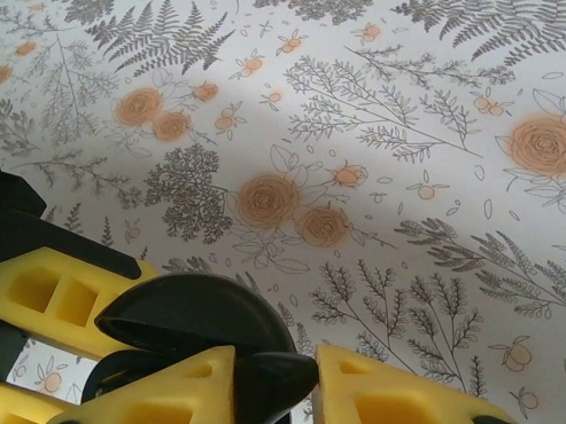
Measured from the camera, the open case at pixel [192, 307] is 9.8 centimetres away.
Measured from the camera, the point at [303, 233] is 27.3 centimetres away.
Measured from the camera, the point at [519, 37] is 31.5 centimetres away.
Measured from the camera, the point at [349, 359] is 8.5 centimetres away.
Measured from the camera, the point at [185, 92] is 35.3 centimetres away.
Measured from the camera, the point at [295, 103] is 32.5 centimetres away.
